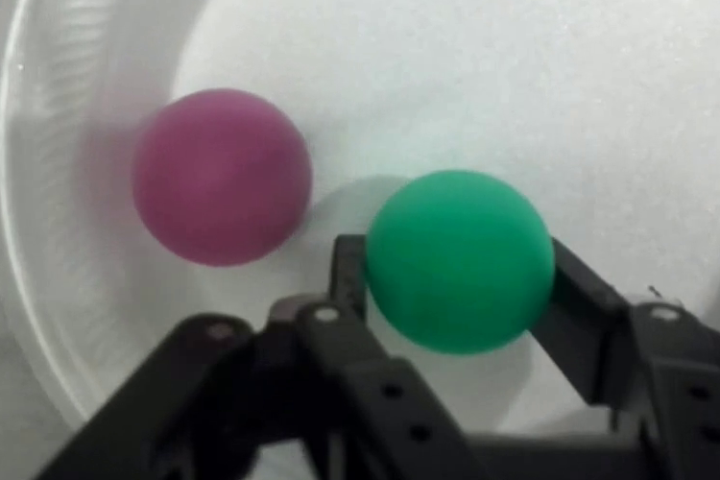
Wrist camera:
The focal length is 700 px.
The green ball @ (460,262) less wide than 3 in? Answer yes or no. Yes
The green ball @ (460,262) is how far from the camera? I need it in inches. It's about 5.5 in away.
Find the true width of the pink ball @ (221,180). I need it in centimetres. About 4.0 cm, judging by the image.
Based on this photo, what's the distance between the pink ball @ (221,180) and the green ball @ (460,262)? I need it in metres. 0.051 m
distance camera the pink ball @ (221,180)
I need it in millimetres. Depth: 143 mm.
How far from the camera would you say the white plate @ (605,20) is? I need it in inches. It's about 6.9 in away.
